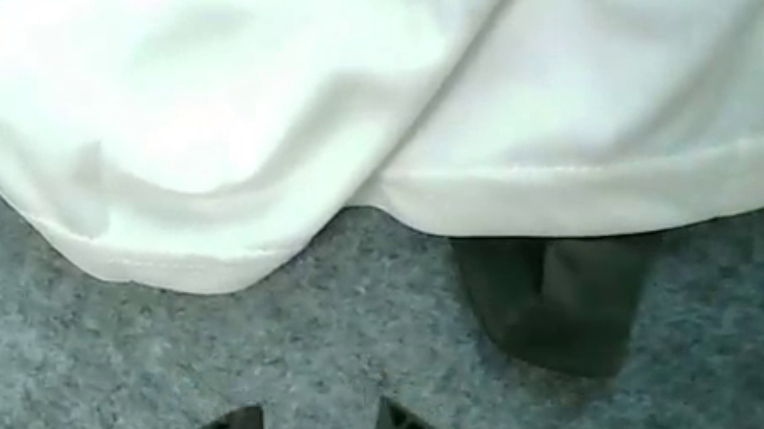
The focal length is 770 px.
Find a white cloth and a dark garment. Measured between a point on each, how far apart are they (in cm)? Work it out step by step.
White cloth: at (229, 65), depth ≈ 17.1 cm
Dark garment: at (552, 298), depth ≈ 18.7 cm
Difference in the image plane ≈ 9.2 cm
Depth difference = 18.7 − 17.1 = 1.6 cm
Total distance = √(difference in the image plane² + depth difference²) = √(9.2² + 1.6²) = 9.3 cm
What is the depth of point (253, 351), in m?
0.211
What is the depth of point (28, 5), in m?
0.176
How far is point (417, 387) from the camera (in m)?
0.207
